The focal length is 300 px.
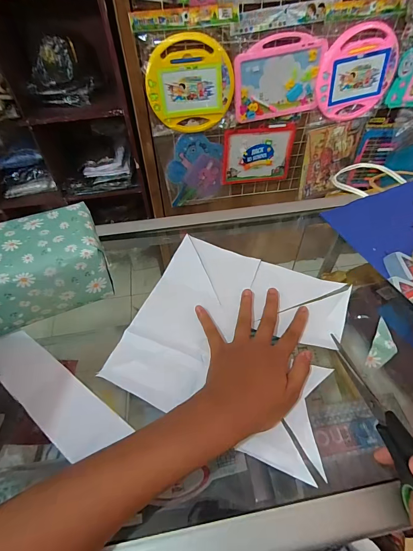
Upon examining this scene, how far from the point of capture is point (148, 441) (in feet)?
0.733

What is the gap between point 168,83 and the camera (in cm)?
96.4

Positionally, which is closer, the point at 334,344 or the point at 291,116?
the point at 334,344

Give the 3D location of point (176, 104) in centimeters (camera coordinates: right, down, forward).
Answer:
(-10.1, -58.2, 101.2)

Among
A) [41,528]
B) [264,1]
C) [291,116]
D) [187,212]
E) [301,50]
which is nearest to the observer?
[41,528]

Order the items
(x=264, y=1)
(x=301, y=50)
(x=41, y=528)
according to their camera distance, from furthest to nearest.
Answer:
(x=301, y=50) → (x=264, y=1) → (x=41, y=528)

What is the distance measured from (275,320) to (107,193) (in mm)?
1164

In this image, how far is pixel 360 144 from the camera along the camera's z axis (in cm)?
124.6

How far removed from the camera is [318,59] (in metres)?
0.963

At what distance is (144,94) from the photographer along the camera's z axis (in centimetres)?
100.3

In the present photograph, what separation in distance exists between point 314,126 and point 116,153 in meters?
0.811

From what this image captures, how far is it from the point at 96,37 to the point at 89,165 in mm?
445

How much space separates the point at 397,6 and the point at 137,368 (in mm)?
1260

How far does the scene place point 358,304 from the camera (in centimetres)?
51.7

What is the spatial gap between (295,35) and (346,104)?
314 millimetres

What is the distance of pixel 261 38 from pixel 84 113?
0.632 m

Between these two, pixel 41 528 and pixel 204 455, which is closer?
pixel 41 528

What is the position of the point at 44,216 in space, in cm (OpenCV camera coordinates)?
(-17.9, -6.5, 33.0)

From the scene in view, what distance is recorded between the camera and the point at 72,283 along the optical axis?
313 mm

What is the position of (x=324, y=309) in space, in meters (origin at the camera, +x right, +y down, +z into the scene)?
(0.133, 0.038, 0.336)

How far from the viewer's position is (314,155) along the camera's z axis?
4.016ft

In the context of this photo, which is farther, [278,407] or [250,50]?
[250,50]

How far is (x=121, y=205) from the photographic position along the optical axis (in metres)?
1.616
